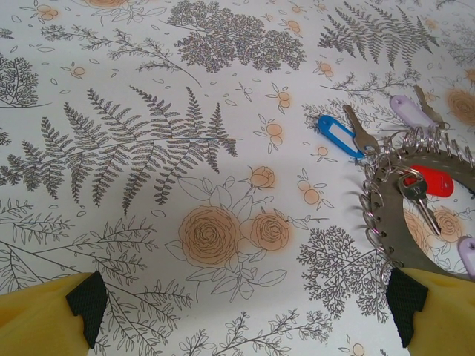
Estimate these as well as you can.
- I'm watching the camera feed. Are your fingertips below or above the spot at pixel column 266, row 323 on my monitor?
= above
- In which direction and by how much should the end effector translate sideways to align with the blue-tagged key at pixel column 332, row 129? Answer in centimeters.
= right by 7
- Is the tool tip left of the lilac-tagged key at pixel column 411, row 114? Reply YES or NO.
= YES
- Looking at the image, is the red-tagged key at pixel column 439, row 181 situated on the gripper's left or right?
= right
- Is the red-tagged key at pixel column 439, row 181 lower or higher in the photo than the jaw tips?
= higher
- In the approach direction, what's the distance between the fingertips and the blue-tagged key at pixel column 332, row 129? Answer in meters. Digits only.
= 0.17
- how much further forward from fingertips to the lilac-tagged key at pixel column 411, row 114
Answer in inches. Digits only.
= 8
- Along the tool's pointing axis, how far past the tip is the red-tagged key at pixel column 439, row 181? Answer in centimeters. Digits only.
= 15
